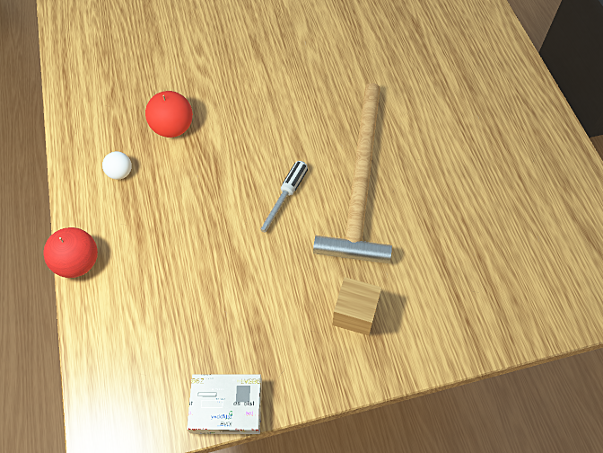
Input: Distance to the hammer located at x=359, y=195 exceeds distance to the box located at x=224, y=404 by how much?
Output: 5.9 in.
Input: which of the spot at x=519, y=19 and the spot at x=441, y=369 does the camera see from farther away
Output: The spot at x=519, y=19.
Input: Quick check: how far is the spot at x=542, y=200 from the box located at x=224, y=404?
Output: 21.9 in.
Input: What depth does the camera see the screwdriver located at x=286, y=190 at?
Output: 36.7 in.
Input: If I'm looking through this camera, how far away is the spot at x=249, y=450?
Output: 58.3 in.
Input: How far is the ball located at x=117, y=165 from me, looking through this camera?
Output: 36.8 in.
Input: Camera distance of the spot at x=338, y=322?
Output: 32.7 in.
